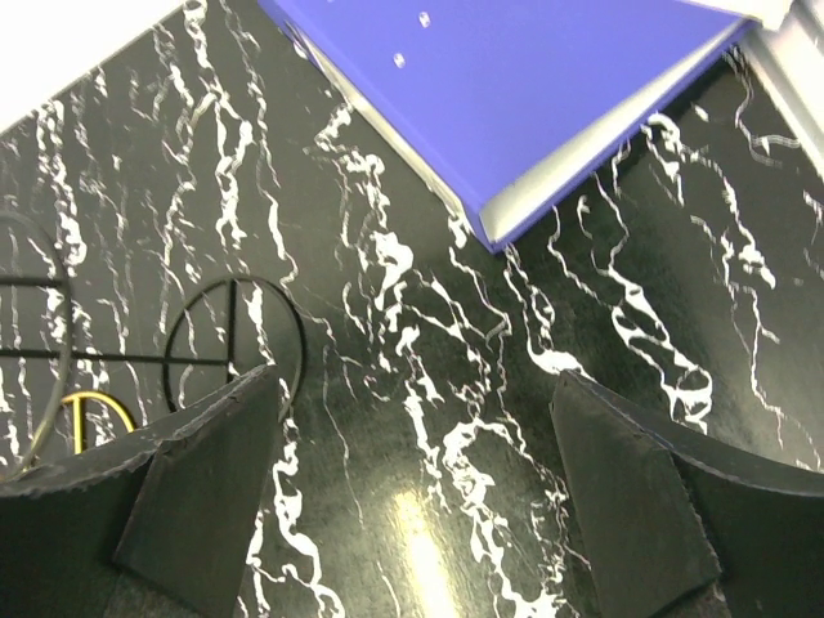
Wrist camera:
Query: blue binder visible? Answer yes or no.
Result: Yes
